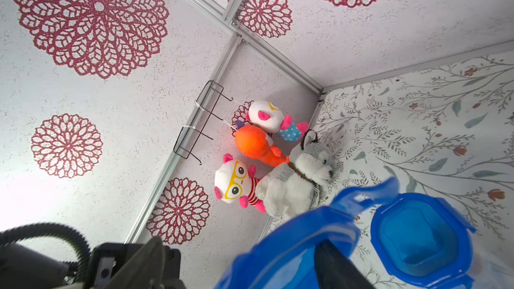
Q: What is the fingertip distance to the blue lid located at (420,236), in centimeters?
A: 21.9 centimeters
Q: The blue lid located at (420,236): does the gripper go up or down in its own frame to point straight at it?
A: down
